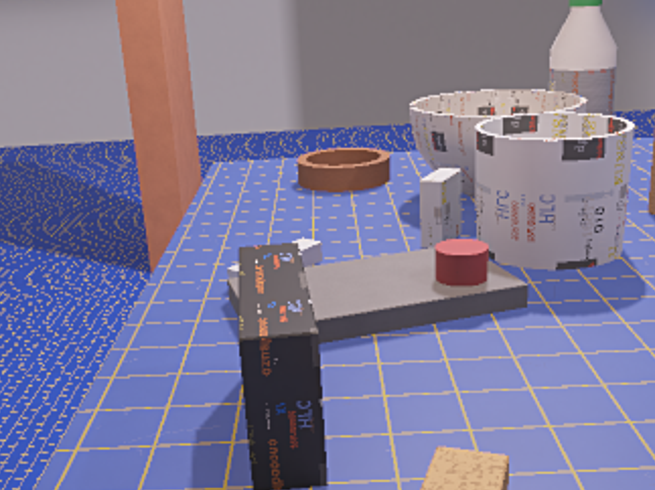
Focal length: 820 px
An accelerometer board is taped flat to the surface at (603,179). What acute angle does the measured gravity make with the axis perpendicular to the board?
89°.
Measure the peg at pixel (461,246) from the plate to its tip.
2 centimetres.
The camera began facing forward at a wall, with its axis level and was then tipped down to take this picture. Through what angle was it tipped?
18°.
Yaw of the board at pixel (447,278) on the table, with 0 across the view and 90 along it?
17°.
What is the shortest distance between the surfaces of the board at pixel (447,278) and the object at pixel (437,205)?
3 centimetres.
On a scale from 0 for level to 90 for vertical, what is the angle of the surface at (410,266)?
0°.
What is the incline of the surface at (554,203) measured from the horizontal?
89°.
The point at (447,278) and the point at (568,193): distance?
11 centimetres.
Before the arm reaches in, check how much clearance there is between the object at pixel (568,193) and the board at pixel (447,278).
2 centimetres.
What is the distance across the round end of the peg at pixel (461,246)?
3 centimetres.
